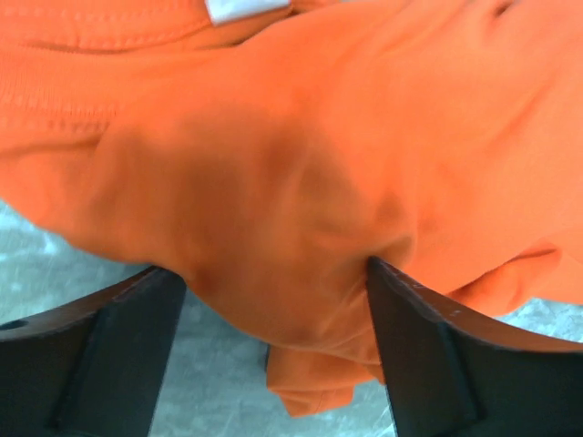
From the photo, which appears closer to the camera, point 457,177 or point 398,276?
point 398,276

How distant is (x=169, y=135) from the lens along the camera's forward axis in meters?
0.118

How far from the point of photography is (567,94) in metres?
0.149

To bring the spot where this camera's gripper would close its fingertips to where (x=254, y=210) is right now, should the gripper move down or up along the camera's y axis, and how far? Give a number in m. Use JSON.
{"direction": "up", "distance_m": 0.021}

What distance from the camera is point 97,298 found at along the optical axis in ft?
0.315

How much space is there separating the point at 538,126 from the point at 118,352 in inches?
6.91

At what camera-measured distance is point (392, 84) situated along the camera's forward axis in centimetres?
13.1

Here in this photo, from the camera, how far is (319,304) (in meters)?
0.141

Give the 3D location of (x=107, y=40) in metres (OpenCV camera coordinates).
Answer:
(-0.060, -0.060, 0.117)

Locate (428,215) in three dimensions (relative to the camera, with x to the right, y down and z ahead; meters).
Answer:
(0.057, -0.002, 0.147)

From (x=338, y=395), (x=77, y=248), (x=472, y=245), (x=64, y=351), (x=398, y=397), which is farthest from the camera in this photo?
(x=338, y=395)

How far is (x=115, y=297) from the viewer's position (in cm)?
9.6

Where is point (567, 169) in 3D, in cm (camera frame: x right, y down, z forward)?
(12.3, -2.3, 15.6)

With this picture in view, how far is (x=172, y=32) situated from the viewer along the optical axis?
0.396ft

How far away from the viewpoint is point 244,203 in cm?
12.8

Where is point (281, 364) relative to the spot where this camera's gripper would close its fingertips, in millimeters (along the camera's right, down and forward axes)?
(1, 53, 24)

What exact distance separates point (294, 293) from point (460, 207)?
0.256 ft

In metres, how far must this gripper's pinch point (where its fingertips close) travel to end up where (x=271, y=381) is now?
0.069

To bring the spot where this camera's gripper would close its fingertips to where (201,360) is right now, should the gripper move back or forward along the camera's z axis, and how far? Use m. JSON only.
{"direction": "forward", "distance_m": 0.022}

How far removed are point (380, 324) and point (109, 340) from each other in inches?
3.39

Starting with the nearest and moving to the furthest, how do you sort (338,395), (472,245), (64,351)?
(64,351) → (472,245) → (338,395)

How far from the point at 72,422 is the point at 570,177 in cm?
20.1

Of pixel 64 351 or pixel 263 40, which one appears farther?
pixel 263 40

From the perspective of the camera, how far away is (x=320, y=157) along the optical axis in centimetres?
12.6

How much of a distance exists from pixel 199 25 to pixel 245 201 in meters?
0.063

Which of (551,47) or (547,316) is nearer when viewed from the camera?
(551,47)

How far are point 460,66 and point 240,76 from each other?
0.085 meters
